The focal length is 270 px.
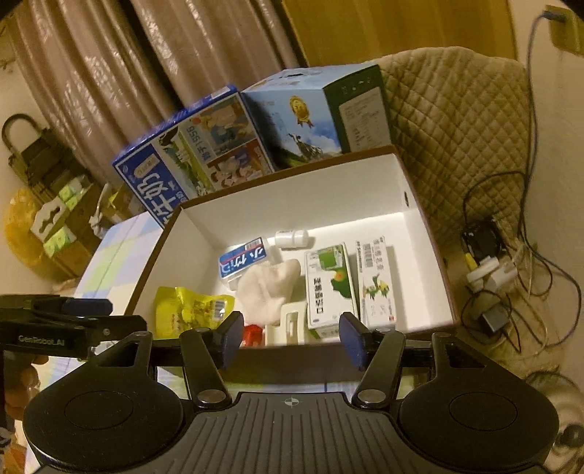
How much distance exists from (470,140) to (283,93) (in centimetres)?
41.7

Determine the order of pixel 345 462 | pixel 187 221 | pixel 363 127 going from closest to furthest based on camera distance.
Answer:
pixel 345 462 → pixel 363 127 → pixel 187 221

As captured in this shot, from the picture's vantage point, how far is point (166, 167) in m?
0.469

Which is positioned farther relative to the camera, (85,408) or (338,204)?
(338,204)

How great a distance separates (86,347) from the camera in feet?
0.442

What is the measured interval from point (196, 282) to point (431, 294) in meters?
0.348

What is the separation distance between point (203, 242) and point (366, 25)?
52.8 centimetres

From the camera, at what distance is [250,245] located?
1.368 feet

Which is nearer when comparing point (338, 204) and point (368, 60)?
point (338, 204)

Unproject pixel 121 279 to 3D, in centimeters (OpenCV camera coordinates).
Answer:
(-40.1, 6.5, 55.6)

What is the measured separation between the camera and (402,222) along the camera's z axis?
14.93 inches

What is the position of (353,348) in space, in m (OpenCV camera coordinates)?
(0.025, 0.039, 0.103)

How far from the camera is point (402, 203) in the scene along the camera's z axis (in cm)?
37.9

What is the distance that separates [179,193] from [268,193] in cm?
23.3

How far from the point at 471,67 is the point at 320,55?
31.7cm

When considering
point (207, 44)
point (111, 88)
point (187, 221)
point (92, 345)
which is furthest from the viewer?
point (111, 88)

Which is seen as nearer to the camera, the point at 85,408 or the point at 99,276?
the point at 85,408

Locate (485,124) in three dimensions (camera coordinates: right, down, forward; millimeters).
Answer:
(424, -278, 440)

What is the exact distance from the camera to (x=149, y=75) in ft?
3.564

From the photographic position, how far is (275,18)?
2.873 feet

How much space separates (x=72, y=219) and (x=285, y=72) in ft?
4.017

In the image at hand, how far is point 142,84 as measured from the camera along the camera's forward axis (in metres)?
1.131

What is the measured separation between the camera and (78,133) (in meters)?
1.334
